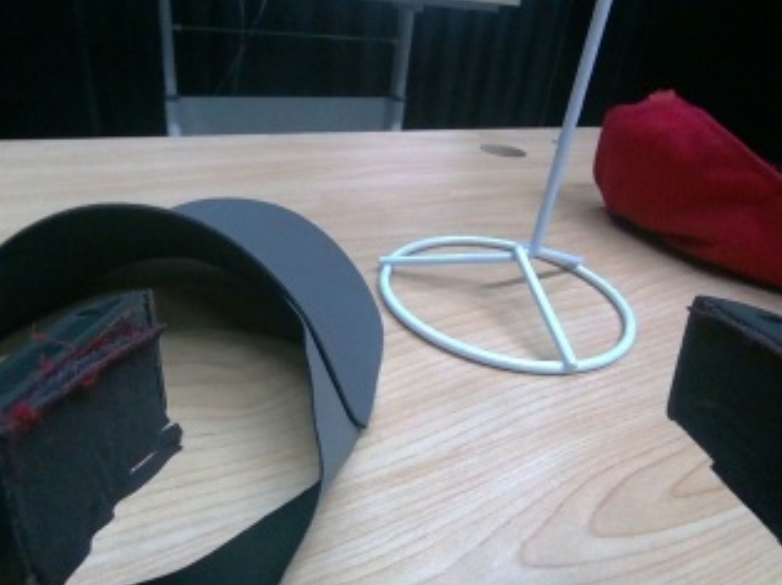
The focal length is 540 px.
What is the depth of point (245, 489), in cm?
17.3
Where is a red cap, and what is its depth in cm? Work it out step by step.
Position in the image: (738, 207)
Edges: (713, 263), (773, 169)
Apparent size = √((773 - 713)² + (263 - 169)²) = 112 px
True size ≈ 6.6 cm
Depth = focal length · true size / apparent size = 540 · 6.6 / 112 = 31.8 cm
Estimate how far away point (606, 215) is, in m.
0.429
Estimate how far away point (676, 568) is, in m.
0.162
